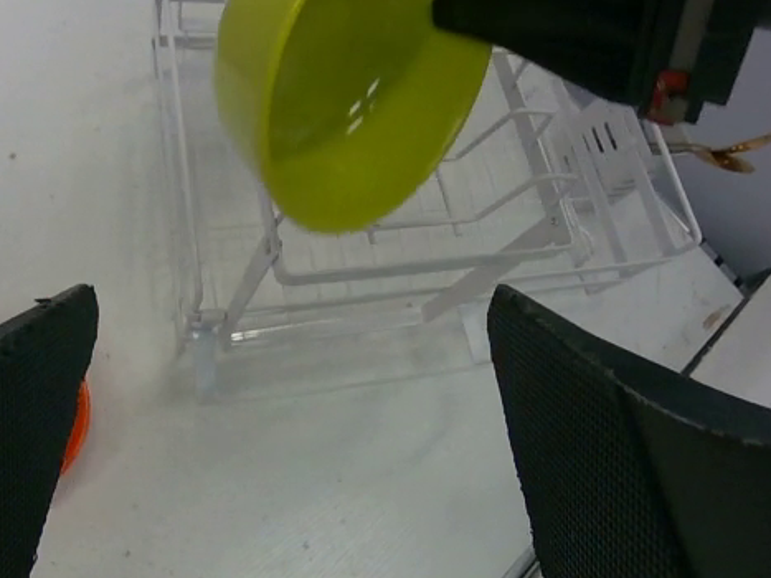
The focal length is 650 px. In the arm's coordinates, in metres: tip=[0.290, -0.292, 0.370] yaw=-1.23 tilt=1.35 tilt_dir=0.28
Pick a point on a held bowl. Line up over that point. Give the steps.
Held bowl: pixel (344, 70)
Spot straight below the gripper: (170, 490)
Error right in the picture ≈ 0.035 m
Error up in the picture ≈ 0.134 m
Picture right, in the arm's axes = (cos(yaw), sin(yaw)) = (cos(-1.23), sin(-1.23)) = (0.334, -0.942)
Picture up, in the arm's axes = (-sin(yaw), cos(yaw)) = (0.942, 0.334)
Move = error right × picture right + error up × picture up = 0.035 × (0.334, -0.942) + 0.134 × (0.942, 0.334) = (0.138, 0.012) m
Goal = tip + move = (0.290, -0.292) + (0.138, 0.012) = (0.428, -0.280) m
Distance to move = √(0.138² + 0.012²) = 0.139 m
Lined up before moving (within 0.02 m)? 0.139 ≥ 0.02, so no
